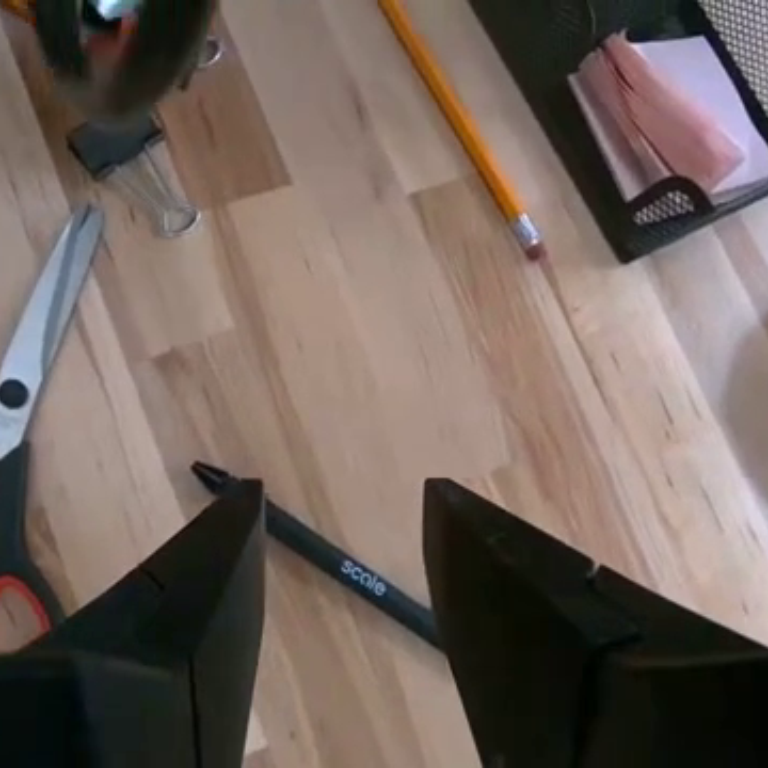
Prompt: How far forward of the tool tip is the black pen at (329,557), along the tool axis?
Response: 11.5 cm.

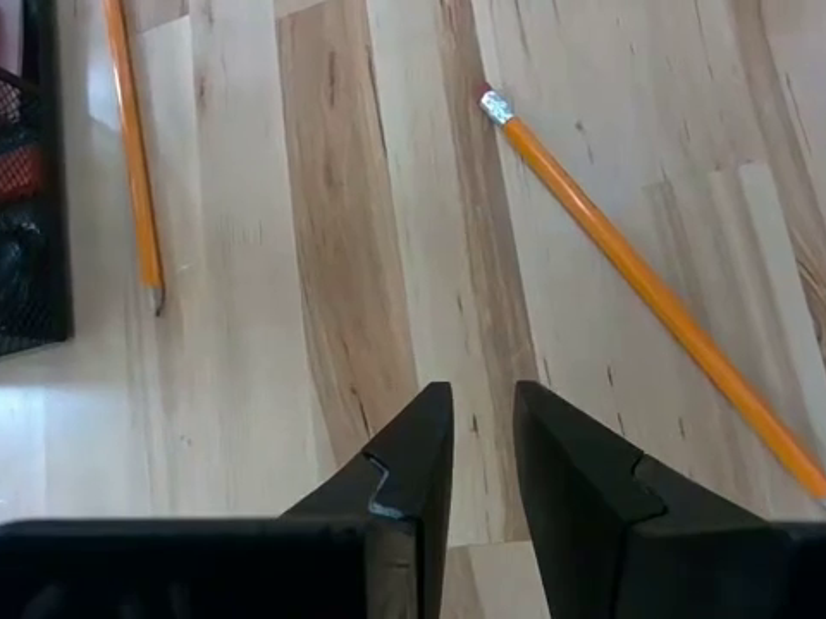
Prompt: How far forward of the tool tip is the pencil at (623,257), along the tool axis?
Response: 9.0 cm.

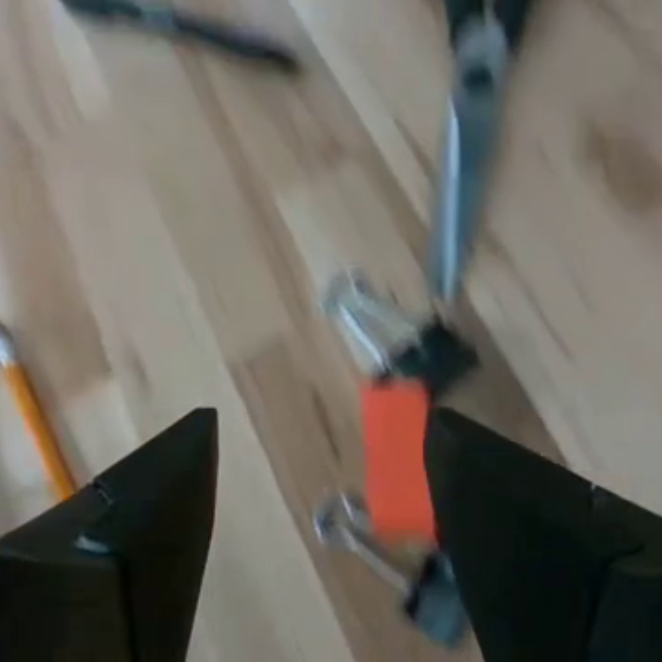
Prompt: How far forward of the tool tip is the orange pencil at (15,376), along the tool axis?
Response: 13.0 cm.

